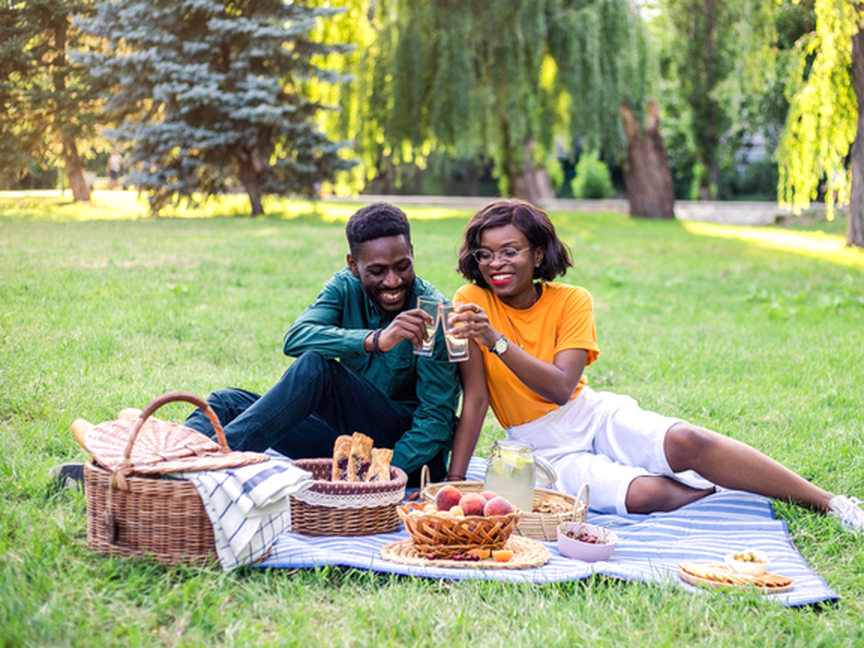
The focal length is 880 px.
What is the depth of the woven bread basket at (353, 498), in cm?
265.8
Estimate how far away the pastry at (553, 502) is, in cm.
288.1
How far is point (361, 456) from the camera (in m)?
2.76
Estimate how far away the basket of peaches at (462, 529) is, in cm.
246.3
